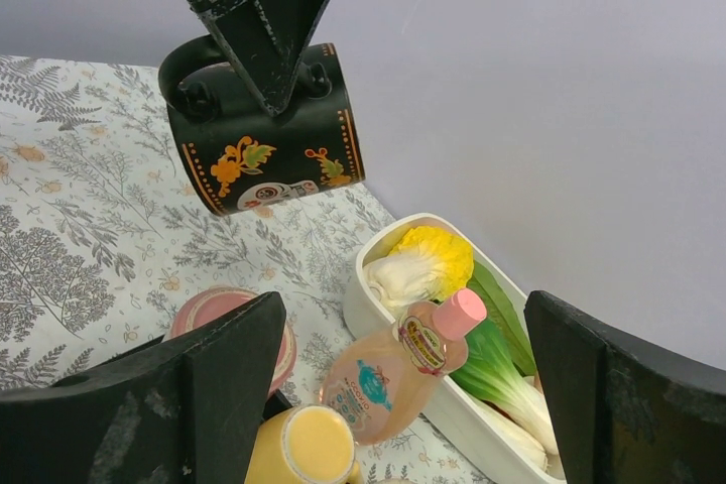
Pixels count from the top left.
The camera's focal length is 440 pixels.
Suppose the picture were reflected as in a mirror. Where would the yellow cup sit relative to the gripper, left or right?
Right.
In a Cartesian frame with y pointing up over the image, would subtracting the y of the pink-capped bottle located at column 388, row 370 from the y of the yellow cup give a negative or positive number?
Negative.
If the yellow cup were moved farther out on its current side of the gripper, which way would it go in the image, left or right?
Left.
